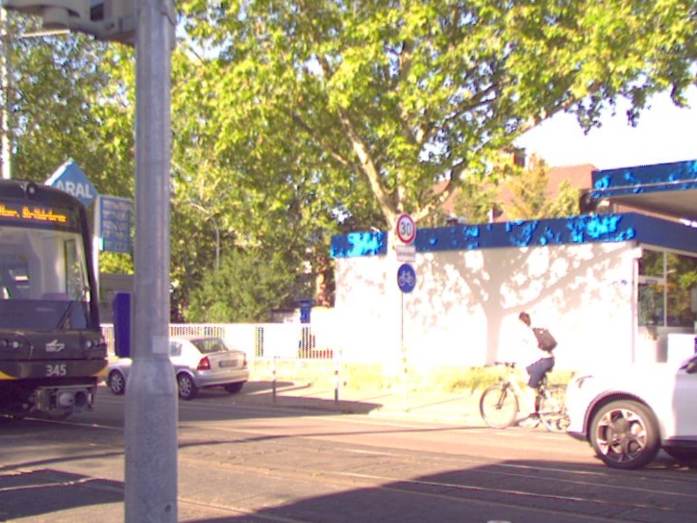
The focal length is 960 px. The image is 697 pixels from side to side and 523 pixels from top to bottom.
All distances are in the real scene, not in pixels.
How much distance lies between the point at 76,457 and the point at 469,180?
11525 mm

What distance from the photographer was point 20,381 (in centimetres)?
1159

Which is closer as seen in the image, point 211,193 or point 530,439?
point 530,439

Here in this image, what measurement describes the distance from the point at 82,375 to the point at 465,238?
53.3 feet

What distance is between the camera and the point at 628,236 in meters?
23.9

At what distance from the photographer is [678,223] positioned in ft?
85.5

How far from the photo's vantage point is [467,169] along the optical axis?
21.7m

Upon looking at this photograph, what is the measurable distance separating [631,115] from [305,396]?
31.3 feet

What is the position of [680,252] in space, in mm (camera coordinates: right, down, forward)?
(8993, -223, 26509)

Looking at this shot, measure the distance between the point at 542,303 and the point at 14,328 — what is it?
16426mm

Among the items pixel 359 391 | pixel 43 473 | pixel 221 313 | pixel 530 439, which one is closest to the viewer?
pixel 43 473

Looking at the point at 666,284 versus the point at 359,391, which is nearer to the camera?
the point at 359,391

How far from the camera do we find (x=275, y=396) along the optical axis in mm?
20846

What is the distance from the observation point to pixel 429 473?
8893mm

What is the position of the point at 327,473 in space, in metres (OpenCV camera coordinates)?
(-0.21, 1.95, 8.94)

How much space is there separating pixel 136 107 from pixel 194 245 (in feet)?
187

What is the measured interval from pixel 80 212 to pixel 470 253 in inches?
604

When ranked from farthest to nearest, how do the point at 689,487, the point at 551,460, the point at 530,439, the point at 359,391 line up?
the point at 359,391, the point at 530,439, the point at 551,460, the point at 689,487

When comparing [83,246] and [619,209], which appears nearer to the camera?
[83,246]

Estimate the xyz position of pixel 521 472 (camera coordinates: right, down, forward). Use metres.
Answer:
(1.65, 1.96, 9.13)

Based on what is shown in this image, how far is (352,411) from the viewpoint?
1873cm

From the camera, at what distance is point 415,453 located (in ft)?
34.9

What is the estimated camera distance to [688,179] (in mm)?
23018
